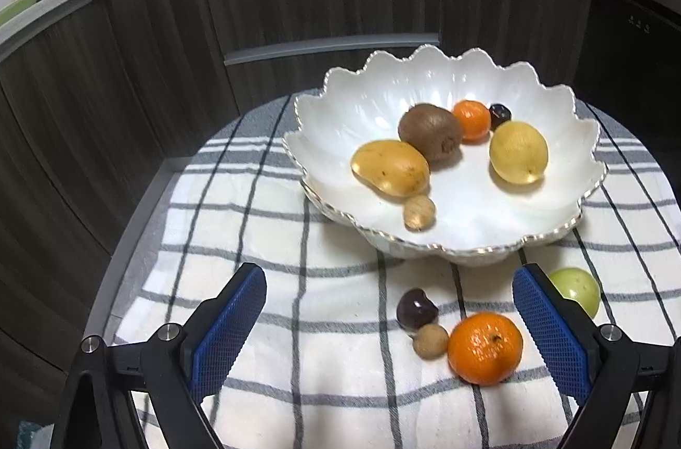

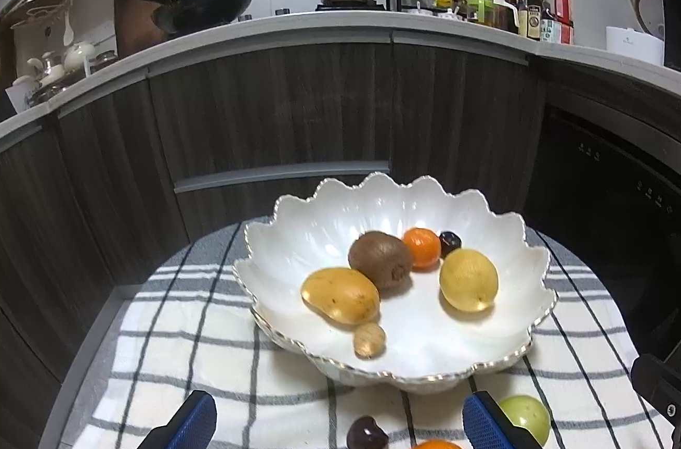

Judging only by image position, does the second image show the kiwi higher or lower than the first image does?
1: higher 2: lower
2
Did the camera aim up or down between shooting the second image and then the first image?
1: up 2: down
2
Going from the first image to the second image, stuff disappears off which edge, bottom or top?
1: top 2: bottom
2
